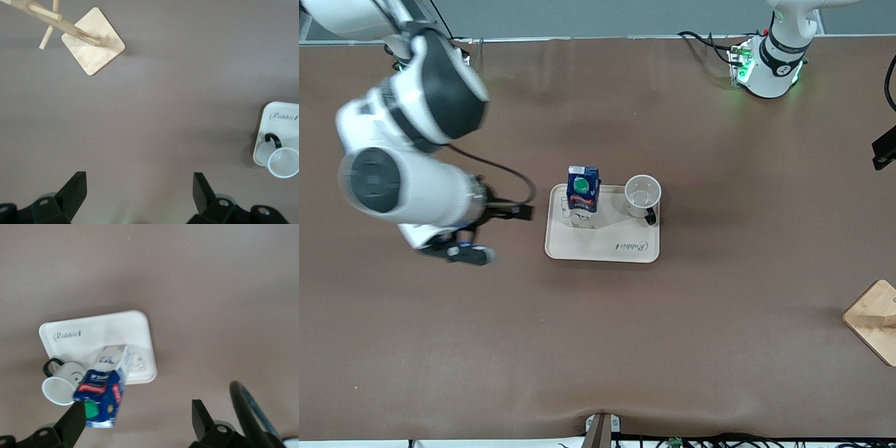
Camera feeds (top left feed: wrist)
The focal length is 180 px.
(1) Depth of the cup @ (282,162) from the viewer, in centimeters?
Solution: 58.4 centimeters.
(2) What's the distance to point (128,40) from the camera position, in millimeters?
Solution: 590 millimeters.
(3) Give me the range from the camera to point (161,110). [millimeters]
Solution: 620 millimeters.
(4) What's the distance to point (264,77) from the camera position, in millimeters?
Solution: 574 millimeters.
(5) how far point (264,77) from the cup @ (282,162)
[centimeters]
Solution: 28.4 centimeters.
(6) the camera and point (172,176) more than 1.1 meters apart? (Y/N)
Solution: N.
